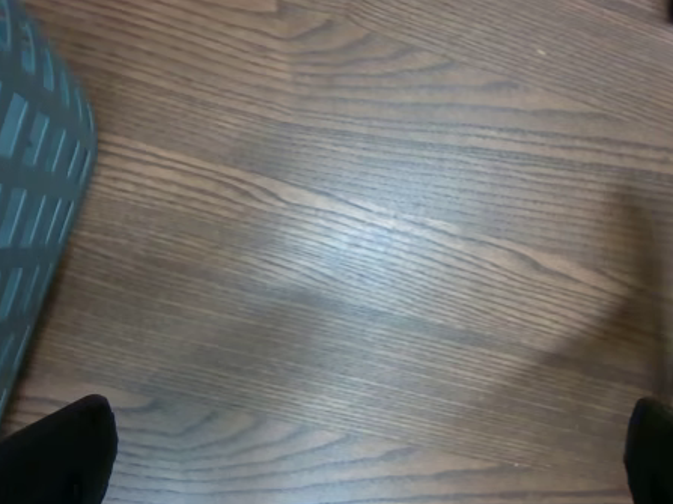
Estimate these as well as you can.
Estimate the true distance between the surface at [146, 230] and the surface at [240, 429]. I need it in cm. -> 14.9 centimeters
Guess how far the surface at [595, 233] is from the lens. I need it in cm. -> 36.9 centimeters
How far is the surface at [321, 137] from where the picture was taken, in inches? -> 13.6 inches
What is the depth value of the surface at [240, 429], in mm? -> 339 millimeters
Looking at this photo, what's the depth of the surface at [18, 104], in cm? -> 19.5 centimeters
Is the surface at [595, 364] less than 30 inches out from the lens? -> Yes
